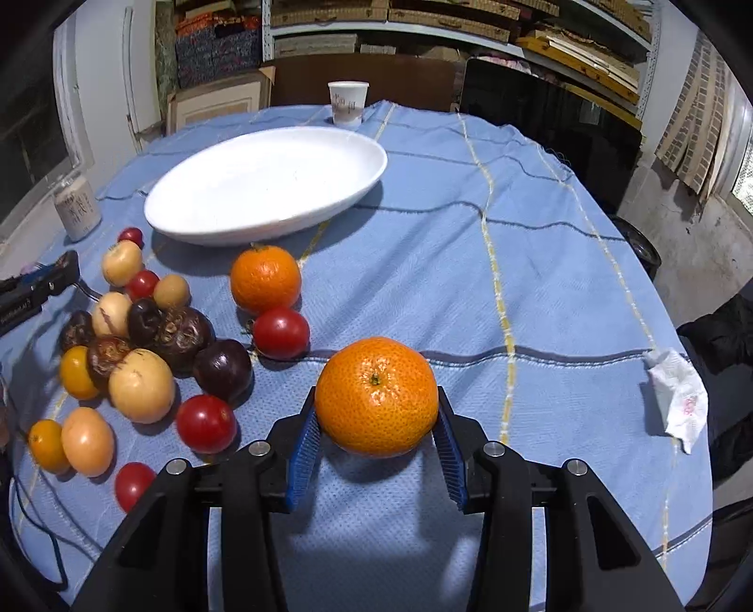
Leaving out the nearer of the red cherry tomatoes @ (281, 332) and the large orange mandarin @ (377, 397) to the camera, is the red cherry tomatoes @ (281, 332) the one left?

yes

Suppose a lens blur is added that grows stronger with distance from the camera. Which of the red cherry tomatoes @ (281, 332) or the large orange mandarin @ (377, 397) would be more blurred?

the red cherry tomatoes

